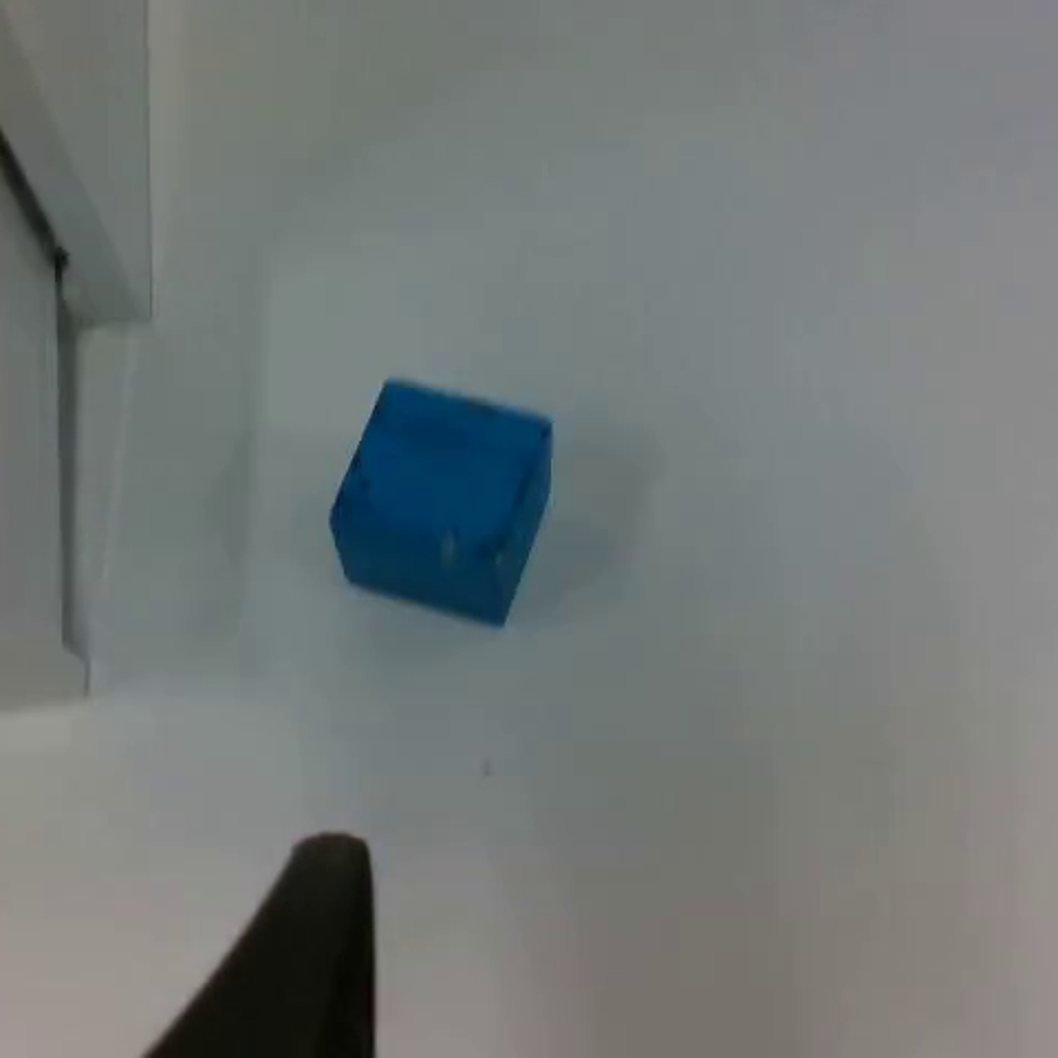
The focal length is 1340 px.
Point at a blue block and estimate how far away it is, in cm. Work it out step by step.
Pixel: (444, 499)
Edges: (413, 602), (470, 398)
Size in the image = sqrt((470 - 413)^2 + (602 - 398)^2) = 212 px
True size: about 6.3 cm
Distance = focal length * true size / size in the image = 1340 * 6.3 / 212 = 39.8 cm
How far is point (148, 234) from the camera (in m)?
0.471
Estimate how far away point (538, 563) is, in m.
0.409
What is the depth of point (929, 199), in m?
0.464
